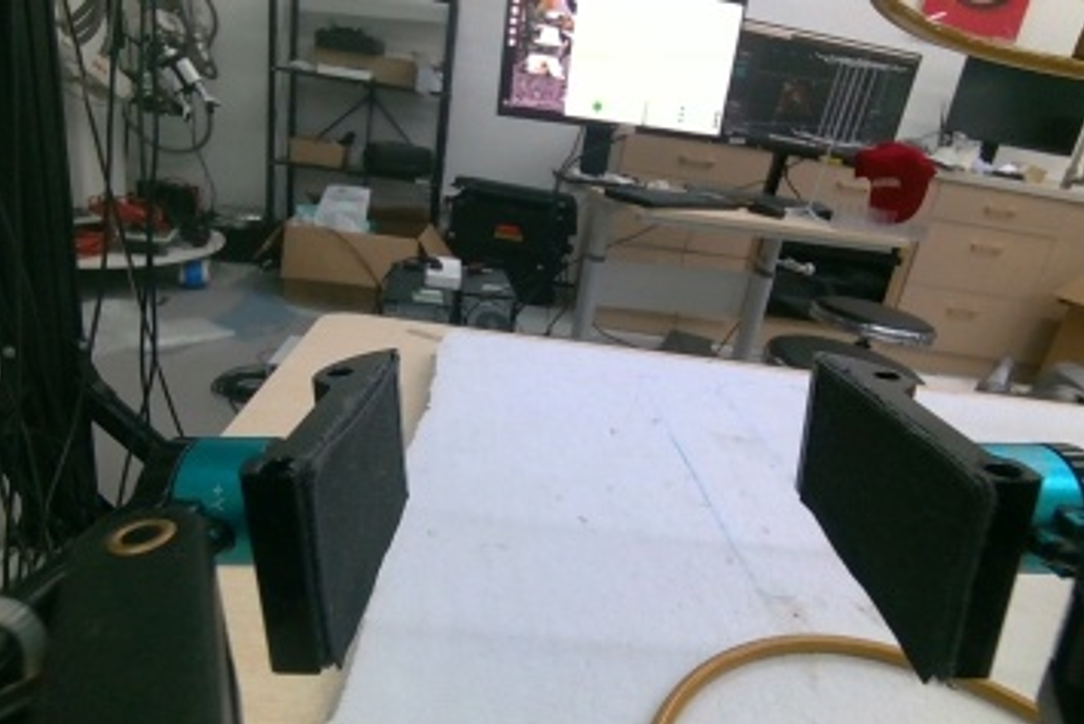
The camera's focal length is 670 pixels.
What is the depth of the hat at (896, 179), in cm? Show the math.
Actual size ≈ 19.7 cm
Endpoints: (867, 150), (921, 204)
Size in pixels = √((921 − 867)² + (204 − 150)²) = 76 px
Distance from the camera = focal length × actual size / size in pixels = 670 × 19.7 / 76 = 173.7 cm
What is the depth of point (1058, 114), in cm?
291.7
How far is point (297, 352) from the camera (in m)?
0.447
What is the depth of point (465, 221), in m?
2.794
